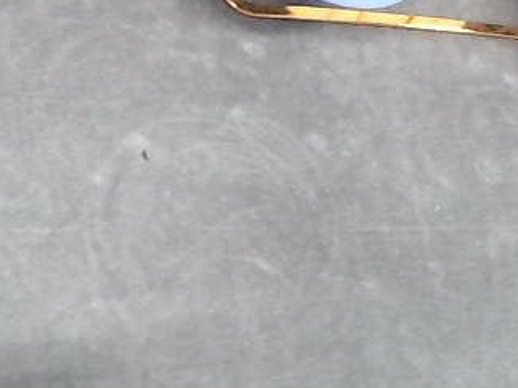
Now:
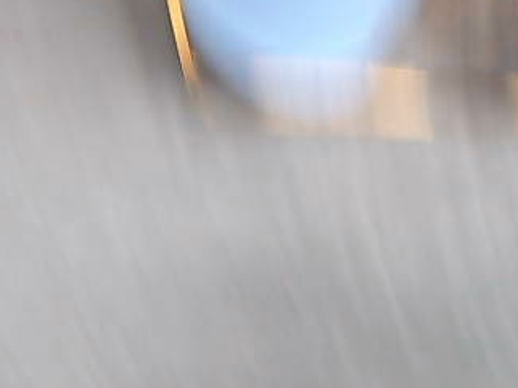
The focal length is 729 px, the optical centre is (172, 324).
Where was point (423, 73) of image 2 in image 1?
out of view
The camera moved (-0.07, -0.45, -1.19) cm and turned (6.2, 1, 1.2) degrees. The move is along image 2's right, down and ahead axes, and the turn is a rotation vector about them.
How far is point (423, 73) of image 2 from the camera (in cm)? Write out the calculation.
In image 1: out of view, so can't triangulate
Estimated depth ≈ 36.8 cm
